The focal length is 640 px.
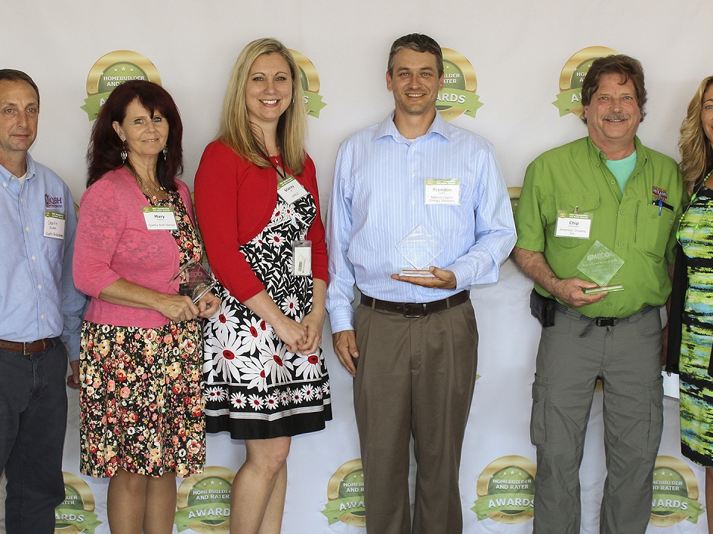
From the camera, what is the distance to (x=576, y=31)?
2.75m

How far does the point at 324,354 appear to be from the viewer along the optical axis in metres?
2.85

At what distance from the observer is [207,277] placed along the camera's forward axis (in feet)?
7.13

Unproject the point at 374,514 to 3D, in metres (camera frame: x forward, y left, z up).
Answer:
(2.43, -0.07, -0.94)

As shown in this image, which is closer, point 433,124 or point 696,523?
point 433,124

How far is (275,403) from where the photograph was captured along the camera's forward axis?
2213 mm

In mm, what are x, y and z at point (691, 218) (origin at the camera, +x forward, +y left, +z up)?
(2328, -1213, 176)

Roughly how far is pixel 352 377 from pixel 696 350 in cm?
137

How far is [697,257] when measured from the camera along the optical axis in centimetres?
229

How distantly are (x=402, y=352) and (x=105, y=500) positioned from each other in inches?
61.0

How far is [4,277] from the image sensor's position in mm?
2119

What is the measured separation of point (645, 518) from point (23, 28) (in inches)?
125

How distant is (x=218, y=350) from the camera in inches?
86.5

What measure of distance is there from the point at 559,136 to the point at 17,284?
2206 mm

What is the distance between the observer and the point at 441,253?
2357 mm

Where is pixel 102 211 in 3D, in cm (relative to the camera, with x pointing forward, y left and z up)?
(209, 83, 18)

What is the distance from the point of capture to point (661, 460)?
9.55 ft

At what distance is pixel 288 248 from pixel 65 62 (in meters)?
1.31

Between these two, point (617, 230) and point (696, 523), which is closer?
point (617, 230)

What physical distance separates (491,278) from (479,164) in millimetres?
431
